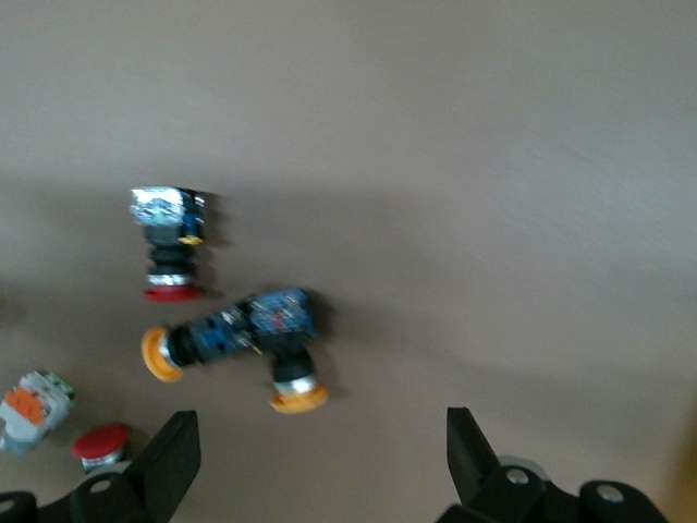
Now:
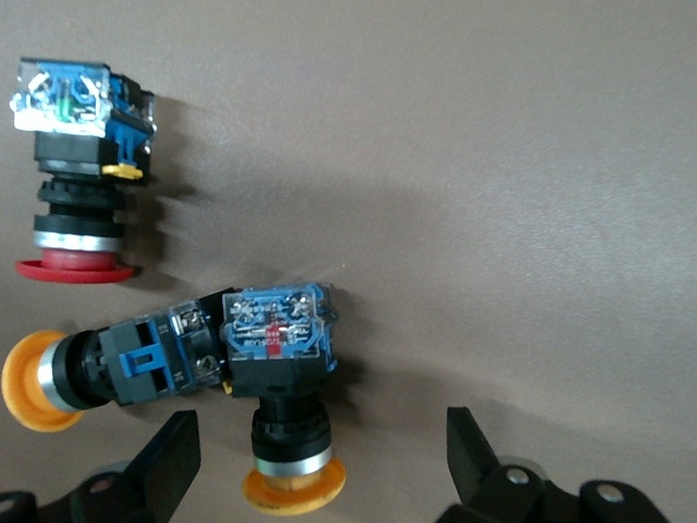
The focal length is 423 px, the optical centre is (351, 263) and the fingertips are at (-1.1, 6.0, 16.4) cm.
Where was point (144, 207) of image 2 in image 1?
[201, 254]
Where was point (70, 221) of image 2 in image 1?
[166, 268]
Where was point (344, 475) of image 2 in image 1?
[325, 392]
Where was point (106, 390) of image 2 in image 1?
[196, 356]
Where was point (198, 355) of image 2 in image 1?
[240, 332]
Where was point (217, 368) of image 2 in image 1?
[250, 338]
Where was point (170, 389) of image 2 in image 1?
[227, 351]
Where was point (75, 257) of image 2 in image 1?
[170, 287]
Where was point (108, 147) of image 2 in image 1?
[182, 228]
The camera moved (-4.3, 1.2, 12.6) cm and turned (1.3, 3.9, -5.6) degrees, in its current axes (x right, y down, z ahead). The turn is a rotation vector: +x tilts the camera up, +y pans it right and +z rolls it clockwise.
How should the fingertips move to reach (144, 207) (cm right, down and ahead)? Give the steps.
In image 1: (201, 254)
Lens distortion: small
Corrected for the turn = (201, 254) rotated by (-1.3, -3.9, 5.6) degrees = (169, 247)
Shift in y = 247 - 207 = 40 px
Pixels from centre = 247 - 263 = -16 px
Depth = (focal length × move down - pixels from centre × move ahead) / shift = (423 × 1.2 - (-16) × 12.6) / 40 = (507.6 - (-201.6)) / 40 = 709.2 / 40 = 17.7 cm
Right of the camera = (x - centre x) × depth / focal length = (144 - 351) × 17.7 / 423 = -8.7 cm
Down from the camera = (y - centre y) × depth / focal length = (207 - 263) × 17.7 / 423 = -2.3 cm
Offset = (right, down, depth) - fingertips = (-8.7, -2.3, 17.7) - (-1.1, 6.0, 16.4) = (-7.6, -8.3, 1.3) cm
Is that point where the fingertips would close? no
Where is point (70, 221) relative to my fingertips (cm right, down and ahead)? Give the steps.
In image 1: (166, 268)
Lens distortion: small
Corrected for the turn = (166, 268) rotated by (-1.3, -3.9, 5.6) degrees = (131, 258)
Shift in x = 131 - 70 = 61 px
Pixels from centre = 131 - 351 = -220 px
Depth = (focal length × move right - pixels from centre × move ahead) / shift = (423 × (-4.3) - (-220) × 12.6) / 61 = (-1818.9 - (-2772)) / 61 = 953.1 / 61 = 15.6 cm
Right of the camera = (x - centre x) × depth / focal length = (70 - 351) × 15.6 / 423 = -10.4 cm
Down from the camera = (y - centre y) × depth / focal length = (221 - 263) × 15.6 / 423 = -1.5 cm
Offset = (right, down, depth) - fingertips = (-10.4, -1.5, 15.6) - (-1.1, 6.0, 16.4) = (-9.3, -7.5, -0.8) cm
Is that point where the fingertips would close? no
